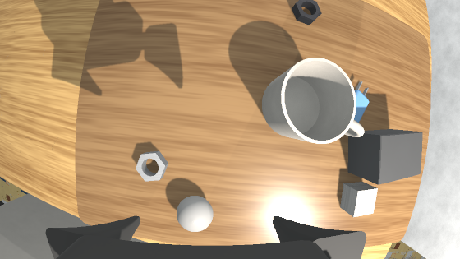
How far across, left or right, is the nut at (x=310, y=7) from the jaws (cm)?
12.9 cm right
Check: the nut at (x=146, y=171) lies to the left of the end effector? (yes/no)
yes
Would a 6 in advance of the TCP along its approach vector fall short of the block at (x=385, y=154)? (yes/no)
no
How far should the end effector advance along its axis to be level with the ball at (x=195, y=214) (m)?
around 0.092 m
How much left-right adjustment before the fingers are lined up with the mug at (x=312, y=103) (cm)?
12.3 cm right
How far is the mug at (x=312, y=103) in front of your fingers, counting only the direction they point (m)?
around 0.131 m
